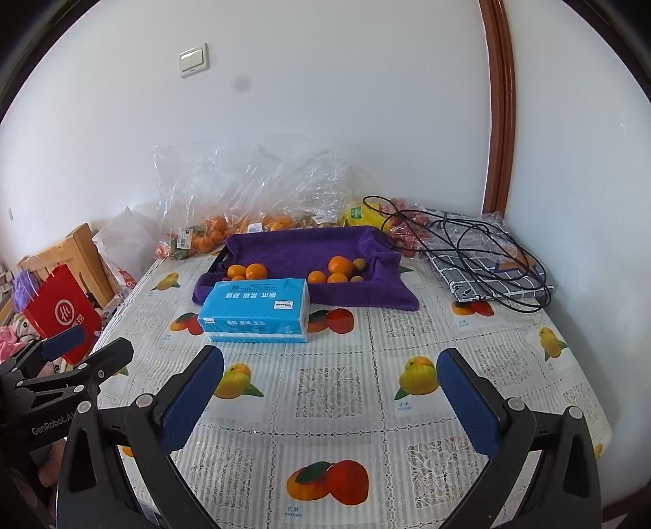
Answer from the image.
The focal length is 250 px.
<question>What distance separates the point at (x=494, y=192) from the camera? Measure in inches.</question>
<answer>I'd estimate 23.1 in.</answer>
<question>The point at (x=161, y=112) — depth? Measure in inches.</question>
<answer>That's 19.0 in.</answer>
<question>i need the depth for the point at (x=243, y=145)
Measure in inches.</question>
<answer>Close to 22.3 in.</answer>
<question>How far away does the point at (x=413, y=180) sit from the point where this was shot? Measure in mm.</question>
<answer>The point at (x=413, y=180) sits about 624 mm away.</answer>
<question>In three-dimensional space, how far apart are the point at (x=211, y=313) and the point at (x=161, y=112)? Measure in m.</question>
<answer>roughly 0.624 m</answer>
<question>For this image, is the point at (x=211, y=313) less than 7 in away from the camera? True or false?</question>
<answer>False.</answer>
